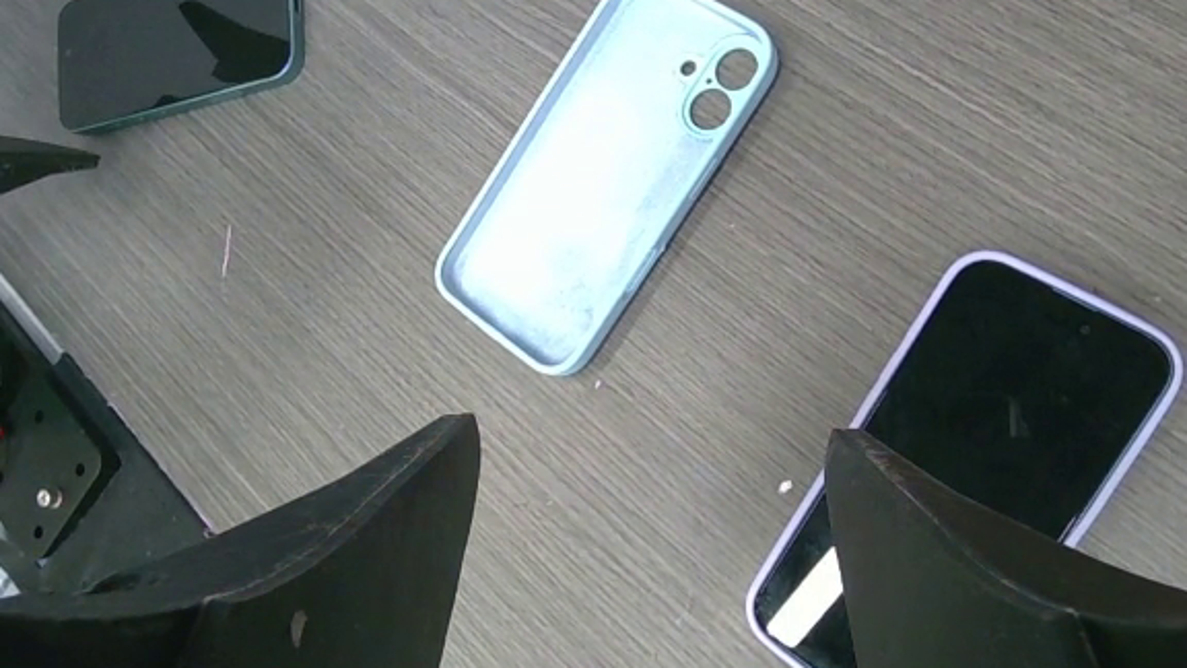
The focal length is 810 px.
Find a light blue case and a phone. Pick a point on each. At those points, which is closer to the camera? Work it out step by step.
Light blue case: at (611, 161), depth: about 31.0 cm
Phone: at (198, 34), depth: about 38.1 cm
Depths: 31.0 < 38.1
Answer: light blue case
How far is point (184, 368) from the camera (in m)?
0.38
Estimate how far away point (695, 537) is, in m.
0.29
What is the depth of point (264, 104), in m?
0.37
